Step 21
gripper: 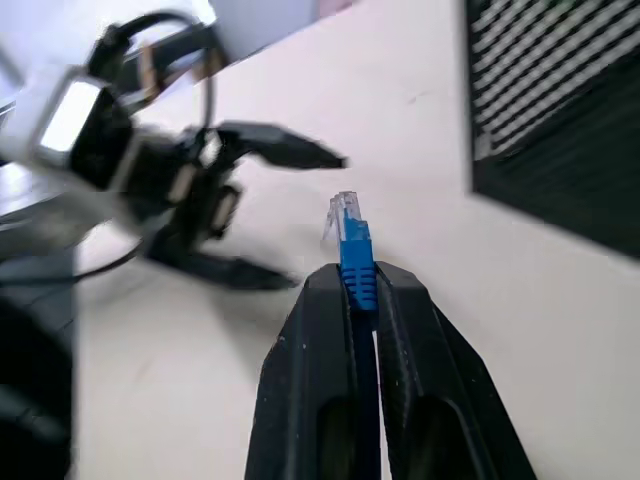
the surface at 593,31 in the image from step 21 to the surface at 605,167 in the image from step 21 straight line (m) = 0.07
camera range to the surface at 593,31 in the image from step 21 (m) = 0.16
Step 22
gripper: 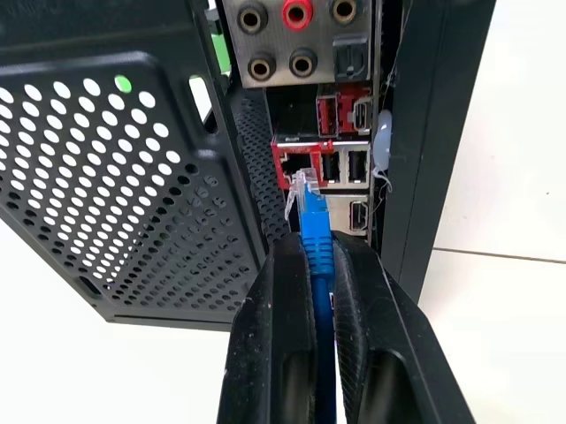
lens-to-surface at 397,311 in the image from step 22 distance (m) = 0.06
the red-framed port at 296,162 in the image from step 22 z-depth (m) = 0.13
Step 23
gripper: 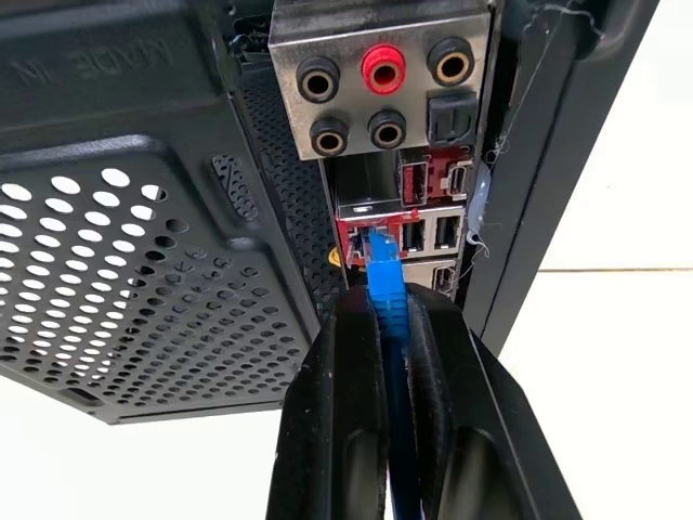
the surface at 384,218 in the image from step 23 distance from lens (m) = 0.11
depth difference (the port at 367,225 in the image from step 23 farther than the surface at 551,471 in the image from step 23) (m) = 0.06
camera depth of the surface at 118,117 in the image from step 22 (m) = 0.11
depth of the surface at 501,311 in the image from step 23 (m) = 0.15
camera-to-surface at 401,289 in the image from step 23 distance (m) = 0.10
